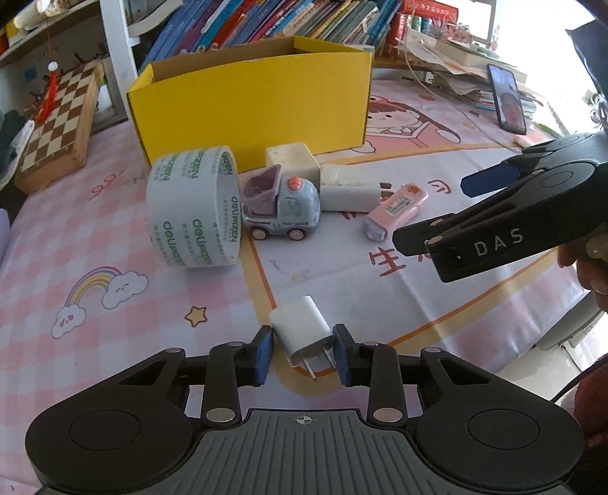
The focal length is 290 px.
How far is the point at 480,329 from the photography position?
0.164 meters

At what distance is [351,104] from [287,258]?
0.185m

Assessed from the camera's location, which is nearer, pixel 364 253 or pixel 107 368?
pixel 107 368

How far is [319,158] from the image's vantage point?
303 mm

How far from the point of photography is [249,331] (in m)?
0.170

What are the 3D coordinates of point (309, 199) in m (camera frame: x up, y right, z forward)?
(0.034, 0.004, 0.203)

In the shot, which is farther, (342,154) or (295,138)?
(342,154)

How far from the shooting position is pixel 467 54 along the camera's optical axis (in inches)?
16.68

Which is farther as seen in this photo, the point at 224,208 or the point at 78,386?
the point at 224,208

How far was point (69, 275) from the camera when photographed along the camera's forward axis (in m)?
0.199

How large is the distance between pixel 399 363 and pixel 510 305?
0.524 feet

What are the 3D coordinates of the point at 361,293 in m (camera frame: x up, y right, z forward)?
(-0.031, 0.038, 0.188)

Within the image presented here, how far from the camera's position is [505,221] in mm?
87

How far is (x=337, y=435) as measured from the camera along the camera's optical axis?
0.169ft

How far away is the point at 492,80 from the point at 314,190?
528 mm

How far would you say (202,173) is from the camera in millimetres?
150

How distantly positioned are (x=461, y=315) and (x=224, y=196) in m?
0.200

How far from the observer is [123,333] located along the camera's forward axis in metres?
0.165

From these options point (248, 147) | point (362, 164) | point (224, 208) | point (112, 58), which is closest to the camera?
point (224, 208)

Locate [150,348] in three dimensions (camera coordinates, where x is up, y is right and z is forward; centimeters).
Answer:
(-6.5, -10.1, 15.9)

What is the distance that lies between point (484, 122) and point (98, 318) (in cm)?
63.7

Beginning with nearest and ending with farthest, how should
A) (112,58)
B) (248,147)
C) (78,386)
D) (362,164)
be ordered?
1. (78,386)
2. (248,147)
3. (362,164)
4. (112,58)

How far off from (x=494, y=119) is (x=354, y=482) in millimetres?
655
